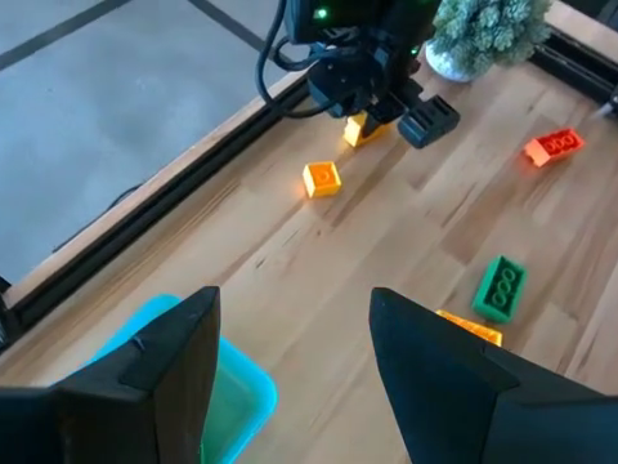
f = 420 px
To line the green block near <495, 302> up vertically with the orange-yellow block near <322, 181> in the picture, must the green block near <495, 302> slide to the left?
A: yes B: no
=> A
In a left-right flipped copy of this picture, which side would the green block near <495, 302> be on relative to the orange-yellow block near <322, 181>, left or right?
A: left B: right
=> A
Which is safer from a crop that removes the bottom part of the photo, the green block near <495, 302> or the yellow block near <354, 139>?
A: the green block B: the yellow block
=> B
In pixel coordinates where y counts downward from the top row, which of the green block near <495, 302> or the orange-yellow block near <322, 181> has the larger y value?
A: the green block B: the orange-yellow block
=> A
